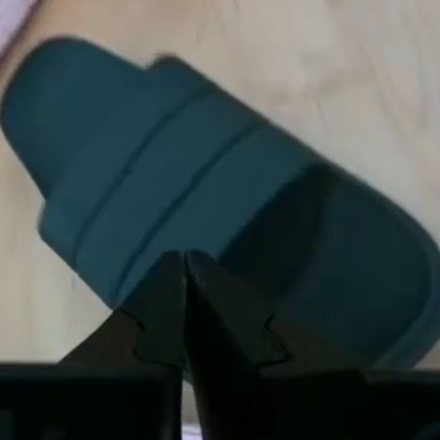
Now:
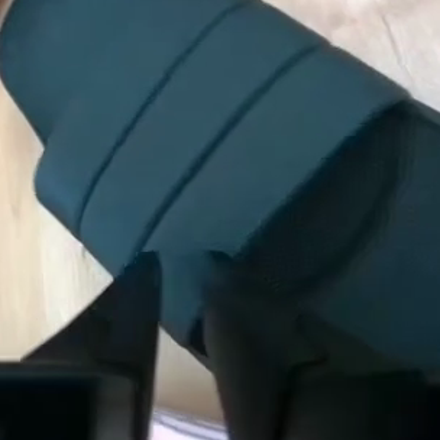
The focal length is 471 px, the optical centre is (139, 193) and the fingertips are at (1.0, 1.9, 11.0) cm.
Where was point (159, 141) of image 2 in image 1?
[142, 192]
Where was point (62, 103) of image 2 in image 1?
[59, 160]
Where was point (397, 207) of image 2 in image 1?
[319, 245]
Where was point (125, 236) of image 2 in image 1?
[113, 266]
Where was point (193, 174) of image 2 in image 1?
[167, 217]
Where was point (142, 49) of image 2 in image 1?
[130, 122]
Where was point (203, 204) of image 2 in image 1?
[175, 240]
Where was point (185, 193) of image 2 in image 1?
[161, 231]
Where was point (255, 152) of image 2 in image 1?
[213, 202]
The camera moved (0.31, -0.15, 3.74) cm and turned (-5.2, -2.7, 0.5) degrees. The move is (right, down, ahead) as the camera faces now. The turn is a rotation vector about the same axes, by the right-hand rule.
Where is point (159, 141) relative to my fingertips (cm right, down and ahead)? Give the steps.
Match in image 1: (142, 192)
Lens distortion: small
With the camera's turn undone = (142, 192) rotated by (5.2, 2.7, -0.5) degrees = (164, 149)
Disparity in y = 149 - 141 = 8 px, too small to triangulate
Depth by eye ~ 12.0 cm
Right of the camera = (x - centre x) * depth / focal length = (159 - 139) * 12.0 / 471 = 0.5 cm
Down from the camera = (y - centre y) * depth / focal length = (141 - 193) * 12.0 / 471 = -1.3 cm
From the fingertips = (right, down, depth) - fingertips = (0.5, -1.3, 12.0) - (1.0, 1.9, 11.0) = (-0.5, -3.2, 1.0) cm
If I closed now, would that point be between the fingertips? no
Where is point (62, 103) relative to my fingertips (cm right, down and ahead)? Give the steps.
Match in image 1: (59, 160)
Lens distortion: small
With the camera's turn undone = (59, 160) rotated by (5.2, 2.7, -0.5) degrees = (80, 118)
Disparity in x = 80 - 62 = 18 px
Pixels from centre = 80 - 139 = -59 px
Depth = (focal length * move right - pixels from centre * move ahead) / disparity = (471 * 0.31 - (-59) * 3.74) / 18 = (146.01 - (-220.66)) / 18 = 366.67 / 18 = 20.4 cm
Right of the camera = (x - centre x) * depth / focal length = (62 - 139) * 20.4 / 471 = -3.3 cm
Down from the camera = (y - centre y) * depth / focal length = (103 - 193) * 20.4 / 471 = -3.9 cm
From the fingertips = (right, down, depth) - fingertips = (-3.3, -3.9, 20.4) - (1.0, 1.9, 11.0) = (-4.3, -5.8, 9.4) cm
If I closed now, would that point be between the fingertips? no
